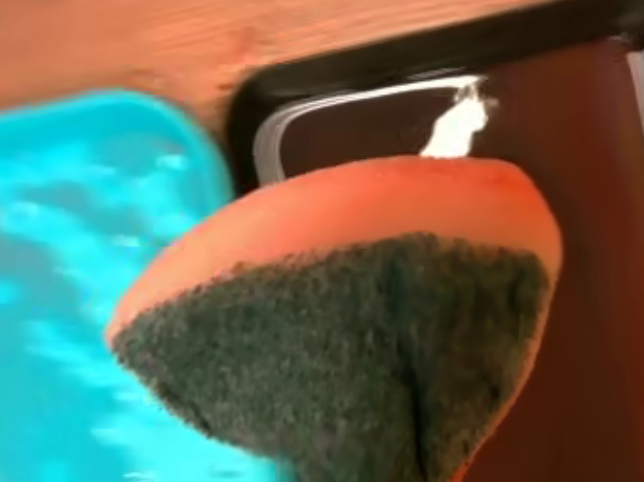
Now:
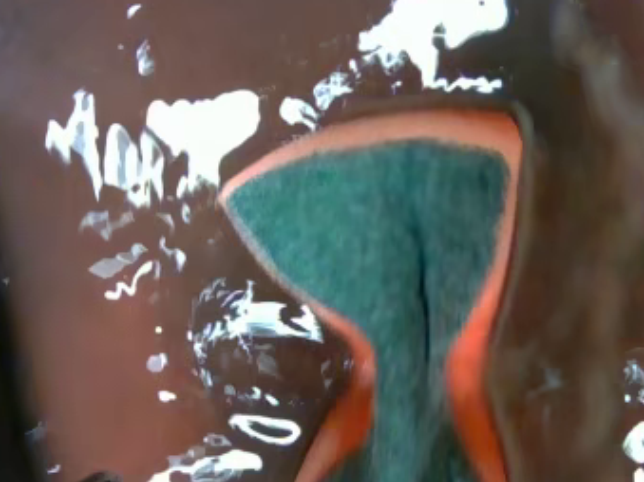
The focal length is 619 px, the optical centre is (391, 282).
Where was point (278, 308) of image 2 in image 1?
hidden
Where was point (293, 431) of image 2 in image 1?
hidden
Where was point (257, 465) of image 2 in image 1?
hidden
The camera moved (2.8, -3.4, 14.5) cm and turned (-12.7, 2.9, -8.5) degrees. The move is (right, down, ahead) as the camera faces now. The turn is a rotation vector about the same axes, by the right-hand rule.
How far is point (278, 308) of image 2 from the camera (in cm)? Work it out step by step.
In image 1: hidden, so can't triangulate
Depth ~ 13.1 cm
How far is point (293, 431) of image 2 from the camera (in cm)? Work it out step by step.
In image 1: hidden, so can't triangulate
Depth ~ 13.8 cm
